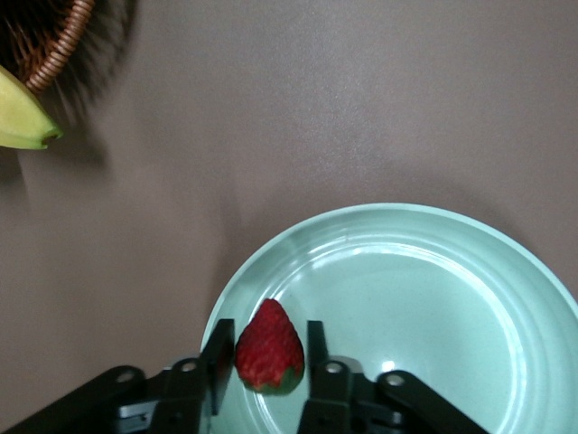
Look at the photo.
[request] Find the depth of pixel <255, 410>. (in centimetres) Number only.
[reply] 20.4
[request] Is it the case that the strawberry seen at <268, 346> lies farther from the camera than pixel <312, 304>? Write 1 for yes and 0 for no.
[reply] 0
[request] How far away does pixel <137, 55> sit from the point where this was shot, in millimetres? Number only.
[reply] 207
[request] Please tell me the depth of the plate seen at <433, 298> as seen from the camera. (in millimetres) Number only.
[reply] 188
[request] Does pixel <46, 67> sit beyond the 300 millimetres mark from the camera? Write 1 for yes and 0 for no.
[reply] 0
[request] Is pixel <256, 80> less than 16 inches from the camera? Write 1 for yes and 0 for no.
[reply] 1
